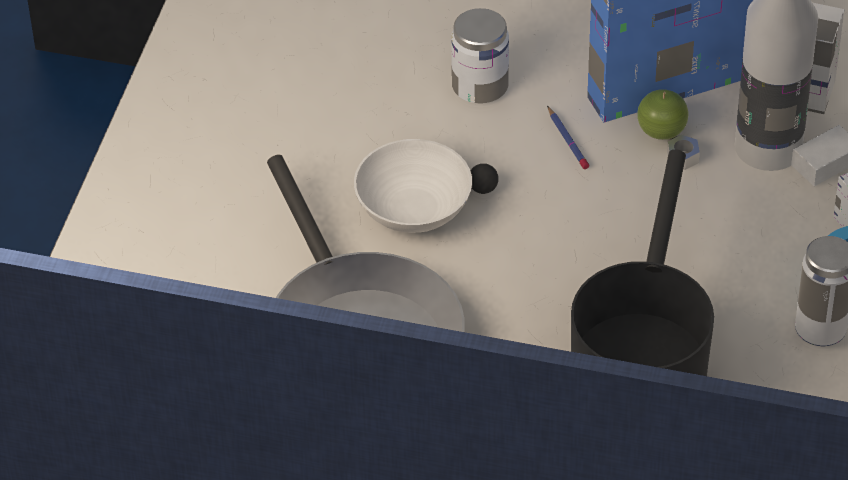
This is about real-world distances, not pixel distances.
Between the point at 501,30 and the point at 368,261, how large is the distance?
1.247ft

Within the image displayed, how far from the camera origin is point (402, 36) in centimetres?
386.4

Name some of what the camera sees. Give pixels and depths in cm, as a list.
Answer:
- ball (484, 178): 363.8 cm
- nut (686, 146): 370.5 cm

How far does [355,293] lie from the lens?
3.551m

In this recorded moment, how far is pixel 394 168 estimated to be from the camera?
3.672m

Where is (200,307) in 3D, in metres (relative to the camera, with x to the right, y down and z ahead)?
(-0.240, 0.073, 3.082)

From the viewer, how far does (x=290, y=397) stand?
10.365 feet

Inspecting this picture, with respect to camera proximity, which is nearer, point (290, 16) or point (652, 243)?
point (652, 243)

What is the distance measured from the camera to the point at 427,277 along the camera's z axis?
3.523 meters

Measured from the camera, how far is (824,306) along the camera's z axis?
3.425 meters

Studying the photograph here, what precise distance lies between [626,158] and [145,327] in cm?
83.1

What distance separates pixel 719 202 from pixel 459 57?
0.388m

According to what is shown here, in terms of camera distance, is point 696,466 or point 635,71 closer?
point 696,466

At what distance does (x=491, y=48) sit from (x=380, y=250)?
313 mm

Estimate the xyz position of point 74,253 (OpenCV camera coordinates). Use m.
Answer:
(-0.440, 0.017, 3.608)

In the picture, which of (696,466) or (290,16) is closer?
(696,466)

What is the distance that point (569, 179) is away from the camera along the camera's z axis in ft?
12.077

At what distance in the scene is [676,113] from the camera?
3.686 m
